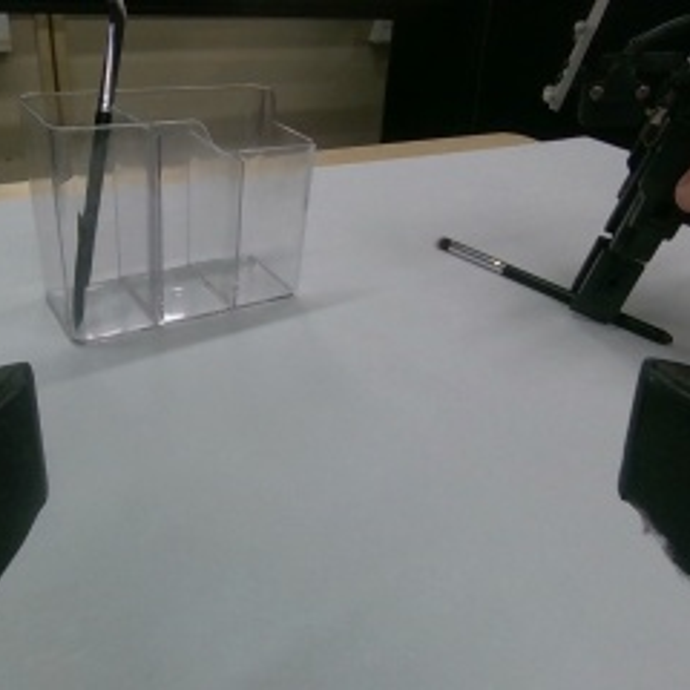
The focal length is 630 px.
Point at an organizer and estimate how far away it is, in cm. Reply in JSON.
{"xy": [179, 182], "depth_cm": 27.4}
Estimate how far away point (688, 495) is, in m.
0.08
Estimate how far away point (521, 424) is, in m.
0.27
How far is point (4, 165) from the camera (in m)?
1.43
